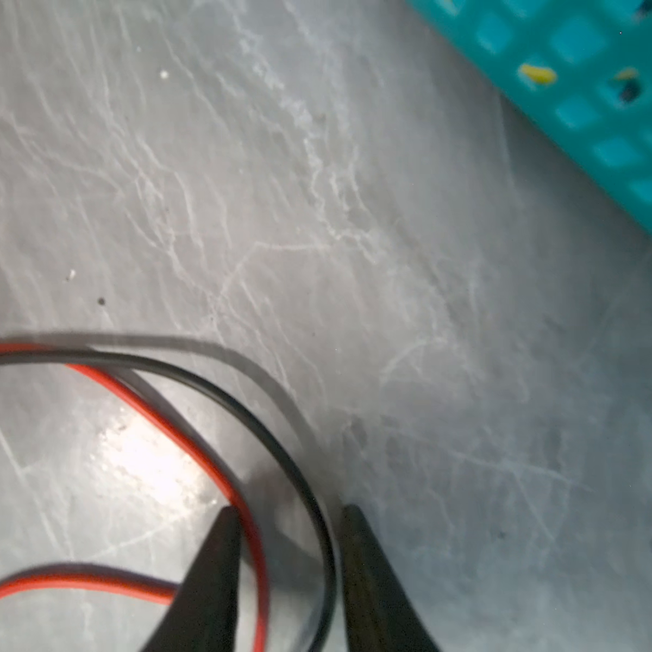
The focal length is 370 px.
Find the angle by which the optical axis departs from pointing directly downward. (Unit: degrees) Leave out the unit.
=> 6
